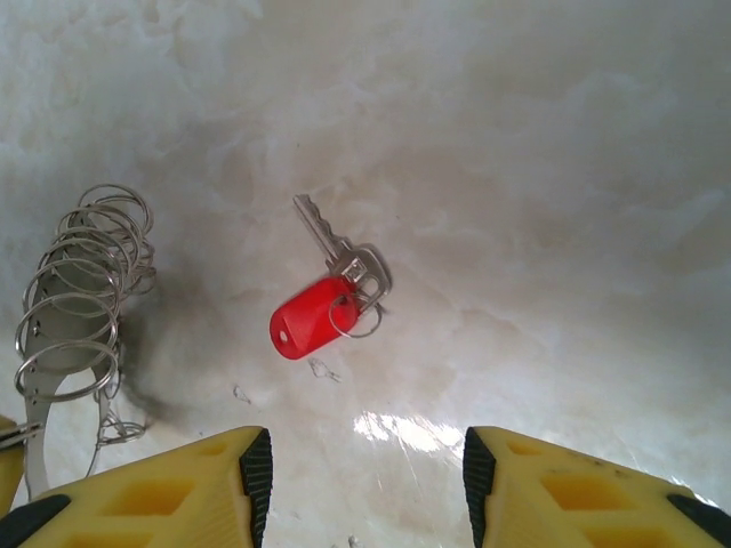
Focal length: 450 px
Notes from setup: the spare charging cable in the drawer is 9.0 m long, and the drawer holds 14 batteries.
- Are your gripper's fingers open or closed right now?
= They are open, with a clear gap between them.
- What depth does the camera see the key at x=308, y=320 at? (in cm)
= 16.9
- The surface at x=402, y=303 closer than 10 cm to the lens? True or false?
= False.
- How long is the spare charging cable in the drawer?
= The spare charging cable is 9.0 m long.
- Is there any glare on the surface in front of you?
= Yes, a bright patch of light reflects off the glossy surface near the bottom, between your gripper fingers.
- From the camera's point of view, is the surface at x=264, y=177 or the surface at x=465, y=147 farther away?
= surface at x=264, y=177
- What's the as-the-crow-flies distance from the surface at x=402, y=303 to the key at x=308, y=320? (in cm)
= 3.7
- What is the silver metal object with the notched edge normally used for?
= It is a key, normally used for opening and closing a lock.
